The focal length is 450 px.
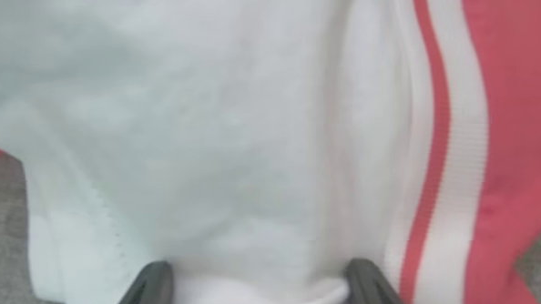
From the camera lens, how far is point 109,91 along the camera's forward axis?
0.315 ft

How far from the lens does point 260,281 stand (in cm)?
9.2

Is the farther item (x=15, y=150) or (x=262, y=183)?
(x=15, y=150)

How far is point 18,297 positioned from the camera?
11.3 centimetres

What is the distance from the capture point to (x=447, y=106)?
0.097 metres

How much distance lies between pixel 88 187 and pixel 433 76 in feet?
0.271

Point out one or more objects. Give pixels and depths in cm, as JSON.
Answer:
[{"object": "garment", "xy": [239, 92], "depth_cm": 9.1}]

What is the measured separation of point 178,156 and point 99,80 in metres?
0.024

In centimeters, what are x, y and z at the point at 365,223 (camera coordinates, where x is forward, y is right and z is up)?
(9.5, 2.0, -1.5)

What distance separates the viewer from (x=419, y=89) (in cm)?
9.9

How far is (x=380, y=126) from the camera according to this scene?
3.80 inches

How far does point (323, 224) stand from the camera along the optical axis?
0.090 m

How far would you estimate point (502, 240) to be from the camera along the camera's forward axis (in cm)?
8.8

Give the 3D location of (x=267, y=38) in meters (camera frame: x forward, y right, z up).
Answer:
(0.094, -0.001, 0.022)

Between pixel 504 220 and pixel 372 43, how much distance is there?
4.6cm

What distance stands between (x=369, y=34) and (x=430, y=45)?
14 millimetres
